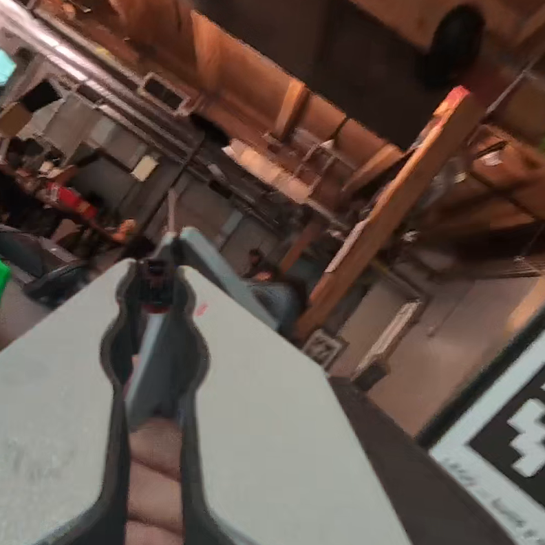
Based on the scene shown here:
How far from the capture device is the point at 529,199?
17.528 ft

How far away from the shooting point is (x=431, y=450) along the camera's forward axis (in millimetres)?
735

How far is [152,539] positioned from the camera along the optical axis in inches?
7.90

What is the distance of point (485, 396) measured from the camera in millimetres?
742

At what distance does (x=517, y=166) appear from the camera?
5063 mm
